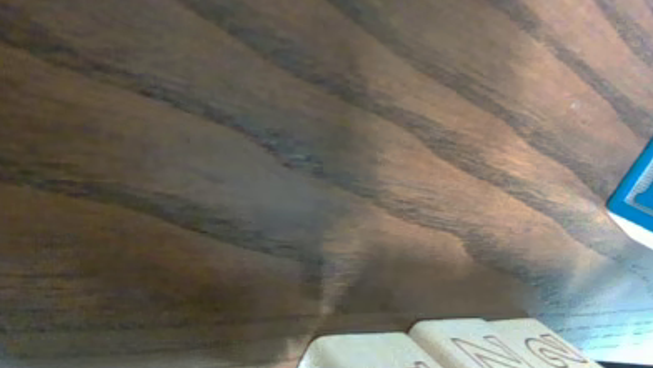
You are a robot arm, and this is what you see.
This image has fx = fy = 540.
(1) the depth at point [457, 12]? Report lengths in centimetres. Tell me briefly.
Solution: Point [457, 12] sits about 8.8cm away.
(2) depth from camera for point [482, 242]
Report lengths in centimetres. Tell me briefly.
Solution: Depth: 12.6cm.
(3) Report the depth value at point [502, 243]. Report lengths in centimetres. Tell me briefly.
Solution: Somewhere near 13.2cm.
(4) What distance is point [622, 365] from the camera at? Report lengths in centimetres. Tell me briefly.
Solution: The depth is 16.5cm.
